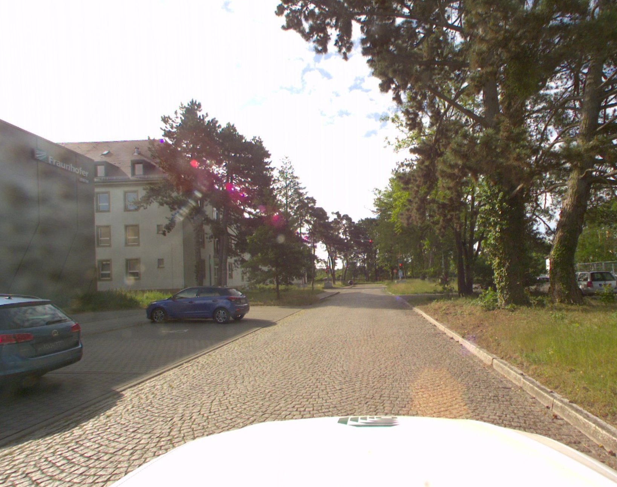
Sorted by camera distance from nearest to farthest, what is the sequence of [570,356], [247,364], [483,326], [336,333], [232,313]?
1. [570,356]
2. [247,364]
3. [483,326]
4. [336,333]
5. [232,313]

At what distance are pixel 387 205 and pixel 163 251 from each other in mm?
25376

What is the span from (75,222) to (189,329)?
17138 mm

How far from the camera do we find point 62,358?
6.29 metres

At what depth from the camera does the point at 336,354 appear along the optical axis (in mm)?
7382

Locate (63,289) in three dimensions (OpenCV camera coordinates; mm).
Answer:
(-12711, 2528, 21504)

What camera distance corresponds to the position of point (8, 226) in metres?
22.1

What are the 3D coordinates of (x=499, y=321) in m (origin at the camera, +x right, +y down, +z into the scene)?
(5.02, 2.00, 8.79)

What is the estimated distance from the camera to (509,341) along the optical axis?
638cm

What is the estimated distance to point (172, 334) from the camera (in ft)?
40.9

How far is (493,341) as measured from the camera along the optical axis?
22.6 feet

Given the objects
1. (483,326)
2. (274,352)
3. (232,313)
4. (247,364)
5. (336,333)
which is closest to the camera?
(247,364)

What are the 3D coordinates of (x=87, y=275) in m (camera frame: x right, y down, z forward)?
(-14.43, 2.25, 26.89)

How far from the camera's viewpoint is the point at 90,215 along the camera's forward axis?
27.9 m

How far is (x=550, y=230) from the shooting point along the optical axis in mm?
16322

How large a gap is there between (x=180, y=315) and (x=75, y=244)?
48.7 feet

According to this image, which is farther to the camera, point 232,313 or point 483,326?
point 232,313

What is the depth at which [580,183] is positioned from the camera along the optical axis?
1153 centimetres

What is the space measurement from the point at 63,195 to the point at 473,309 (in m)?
25.5

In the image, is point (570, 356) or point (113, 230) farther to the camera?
point (113, 230)

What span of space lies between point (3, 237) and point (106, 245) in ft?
65.4

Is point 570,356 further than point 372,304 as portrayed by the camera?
No

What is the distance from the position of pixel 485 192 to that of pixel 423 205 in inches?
112
